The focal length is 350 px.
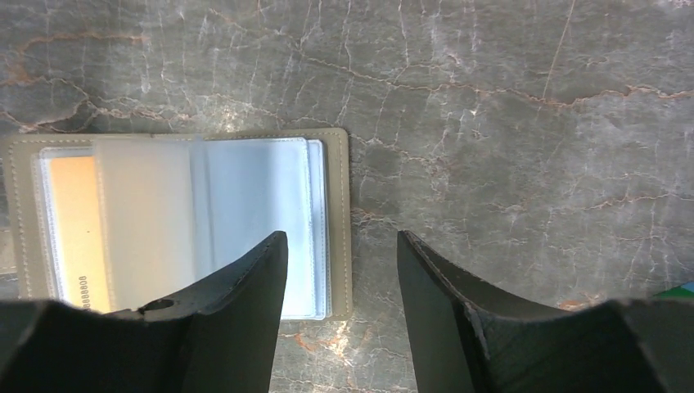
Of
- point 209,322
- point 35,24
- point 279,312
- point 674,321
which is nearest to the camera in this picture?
point 674,321

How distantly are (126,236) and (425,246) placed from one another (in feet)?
0.52

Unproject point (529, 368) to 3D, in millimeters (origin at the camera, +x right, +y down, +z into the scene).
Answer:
(26, 24, 49)

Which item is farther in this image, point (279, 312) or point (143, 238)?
point (143, 238)

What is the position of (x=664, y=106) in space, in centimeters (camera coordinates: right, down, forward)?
(17.0, -4.9, 18.7)

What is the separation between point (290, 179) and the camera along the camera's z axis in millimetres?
184

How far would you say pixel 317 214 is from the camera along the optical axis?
0.615ft

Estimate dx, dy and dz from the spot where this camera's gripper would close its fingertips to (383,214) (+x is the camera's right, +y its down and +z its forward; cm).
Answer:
(2.2, -0.8, 4.4)

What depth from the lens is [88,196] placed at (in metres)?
0.18

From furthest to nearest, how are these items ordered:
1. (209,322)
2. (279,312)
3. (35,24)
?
(35,24) > (279,312) > (209,322)

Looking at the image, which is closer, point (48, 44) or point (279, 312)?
point (279, 312)

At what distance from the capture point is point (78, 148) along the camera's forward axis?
7.12 inches

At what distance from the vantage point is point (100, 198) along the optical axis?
0.18 metres

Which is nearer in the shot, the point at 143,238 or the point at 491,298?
the point at 491,298

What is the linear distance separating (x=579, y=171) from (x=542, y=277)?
0.202 feet

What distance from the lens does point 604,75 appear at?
184 millimetres

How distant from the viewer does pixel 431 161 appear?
0.622ft

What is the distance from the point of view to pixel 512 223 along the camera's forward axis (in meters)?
0.19

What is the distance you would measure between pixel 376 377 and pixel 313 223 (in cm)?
9.9

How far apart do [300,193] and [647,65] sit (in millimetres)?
194

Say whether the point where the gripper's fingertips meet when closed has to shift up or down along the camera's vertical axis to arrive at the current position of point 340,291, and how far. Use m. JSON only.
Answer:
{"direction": "down", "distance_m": 0.036}

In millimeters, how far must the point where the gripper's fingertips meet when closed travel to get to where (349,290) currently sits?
60

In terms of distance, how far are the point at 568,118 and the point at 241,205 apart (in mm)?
180

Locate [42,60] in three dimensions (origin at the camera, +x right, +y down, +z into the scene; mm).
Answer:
(-156, -71, 181)

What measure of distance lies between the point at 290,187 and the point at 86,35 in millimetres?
130

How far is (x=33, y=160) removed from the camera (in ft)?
0.60

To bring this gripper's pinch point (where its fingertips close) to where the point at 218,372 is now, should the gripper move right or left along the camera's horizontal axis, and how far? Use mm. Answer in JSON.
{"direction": "left", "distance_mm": 24}
